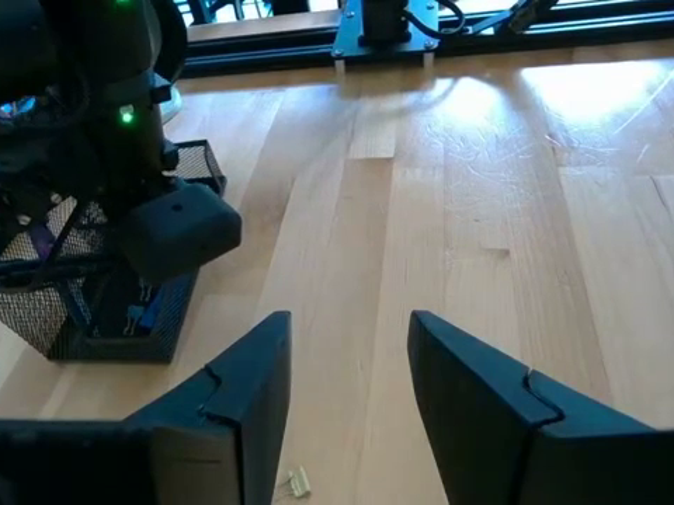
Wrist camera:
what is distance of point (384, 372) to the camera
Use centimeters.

roughly 30.2 cm

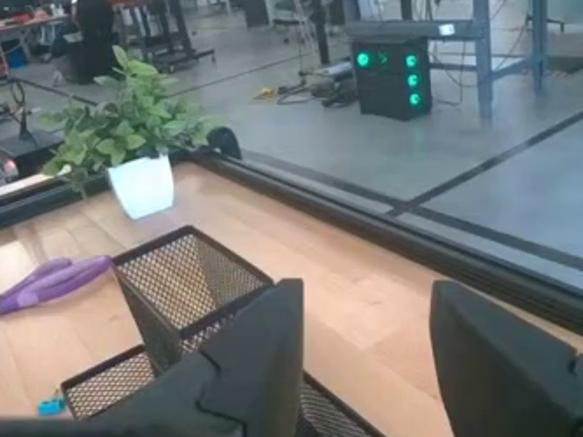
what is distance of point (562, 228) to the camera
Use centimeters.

roughly 211.1 cm

